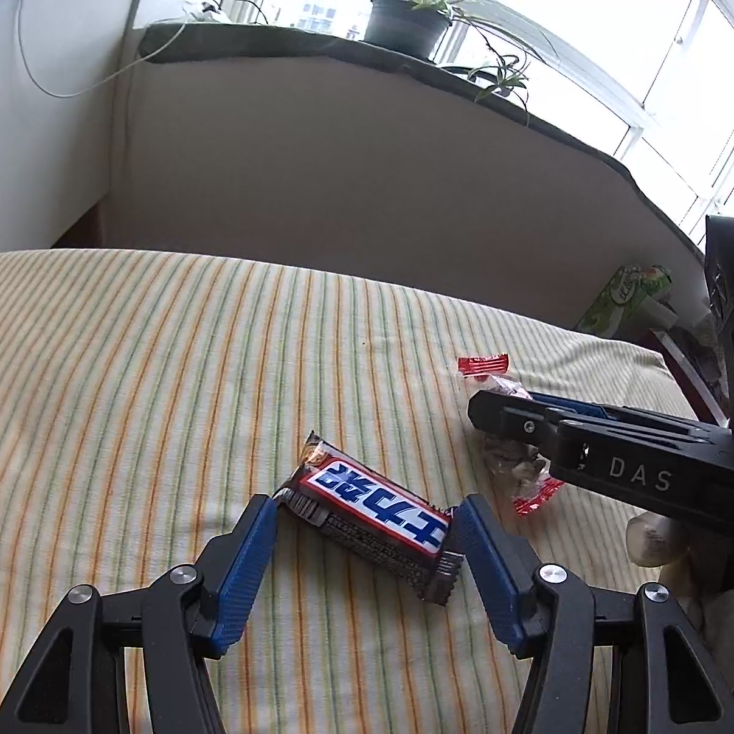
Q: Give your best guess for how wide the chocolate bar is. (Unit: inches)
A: 1.2 in or so.
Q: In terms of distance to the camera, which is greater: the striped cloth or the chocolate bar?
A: The striped cloth is more distant.
